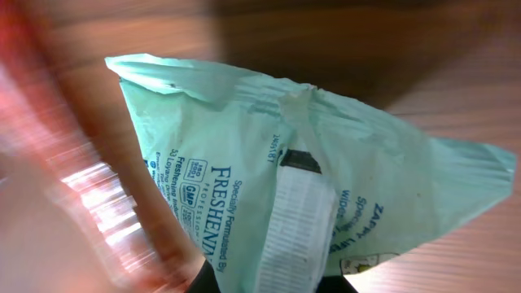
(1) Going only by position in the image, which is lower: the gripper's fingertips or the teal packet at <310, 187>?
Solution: The gripper's fingertips.
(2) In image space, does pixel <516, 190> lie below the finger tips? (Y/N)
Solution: N.
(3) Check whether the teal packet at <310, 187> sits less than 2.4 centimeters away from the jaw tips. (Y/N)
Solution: N.
